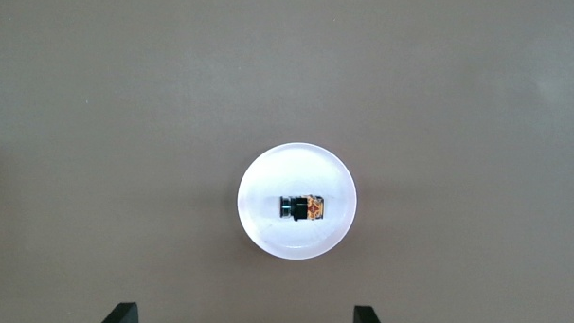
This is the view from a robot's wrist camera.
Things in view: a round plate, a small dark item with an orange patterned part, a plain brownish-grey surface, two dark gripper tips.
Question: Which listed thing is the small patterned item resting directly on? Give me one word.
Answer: Plate

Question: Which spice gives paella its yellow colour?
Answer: Saffron

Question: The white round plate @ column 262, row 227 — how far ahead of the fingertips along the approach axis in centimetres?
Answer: Depth-wise, along the approach, the white round plate @ column 262, row 227 lies in front of the fingers by 42.3 centimeters.

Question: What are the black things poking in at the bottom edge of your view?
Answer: My gripper's fingertips

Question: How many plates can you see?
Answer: There is one plate.

